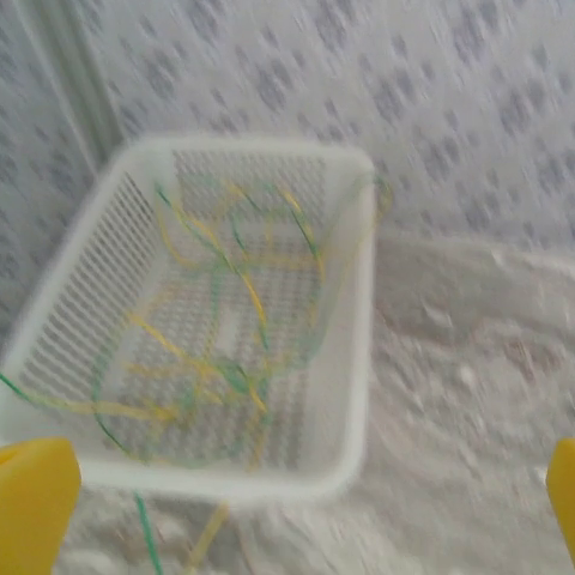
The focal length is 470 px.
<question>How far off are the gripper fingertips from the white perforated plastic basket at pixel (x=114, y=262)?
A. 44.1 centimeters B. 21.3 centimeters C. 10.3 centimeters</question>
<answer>A. 44.1 centimeters</answer>
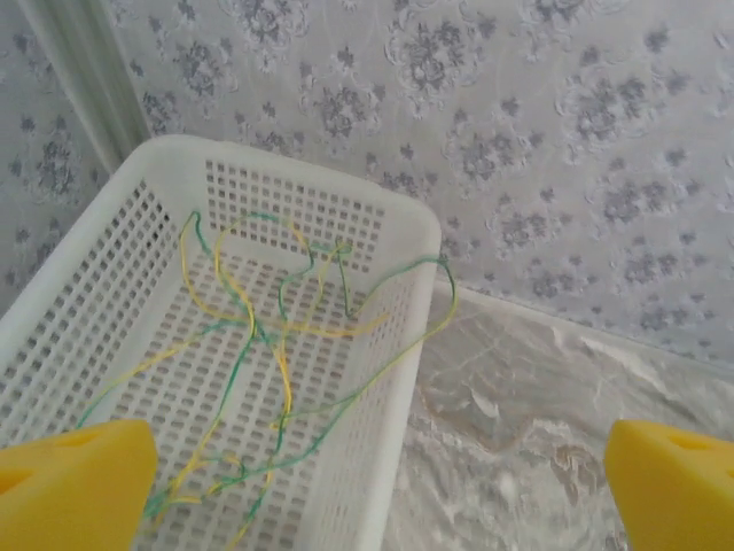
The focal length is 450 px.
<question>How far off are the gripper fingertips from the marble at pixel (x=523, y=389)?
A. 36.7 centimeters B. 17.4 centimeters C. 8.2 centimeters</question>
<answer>A. 36.7 centimeters</answer>
